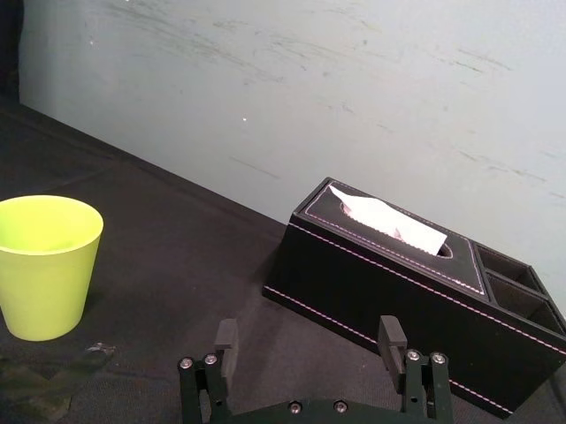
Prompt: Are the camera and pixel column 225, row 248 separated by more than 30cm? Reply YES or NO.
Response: YES

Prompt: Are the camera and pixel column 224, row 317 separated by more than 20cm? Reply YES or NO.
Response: YES

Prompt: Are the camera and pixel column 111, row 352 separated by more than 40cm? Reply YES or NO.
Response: NO

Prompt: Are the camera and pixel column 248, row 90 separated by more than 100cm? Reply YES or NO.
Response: NO

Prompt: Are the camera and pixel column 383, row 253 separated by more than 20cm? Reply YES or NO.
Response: YES

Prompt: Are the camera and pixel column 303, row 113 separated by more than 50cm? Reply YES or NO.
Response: YES

